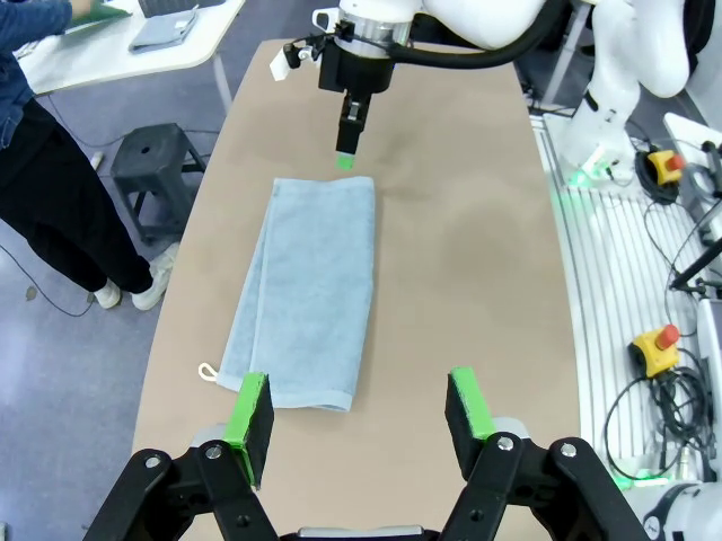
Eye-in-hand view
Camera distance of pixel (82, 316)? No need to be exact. Pixel (82, 316) sits about 1.48 meters away.
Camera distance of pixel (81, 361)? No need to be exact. Pixel (81, 361) sits about 1.39 meters away.
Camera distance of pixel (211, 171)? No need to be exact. Pixel (211, 171) sits about 0.67 meters away.
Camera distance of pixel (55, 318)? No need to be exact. Pixel (55, 318) sits about 1.47 meters away.
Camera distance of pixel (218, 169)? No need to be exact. Pixel (218, 169) sits about 0.67 meters away.
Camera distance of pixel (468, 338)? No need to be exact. Pixel (468, 338) sits about 0.54 meters away.
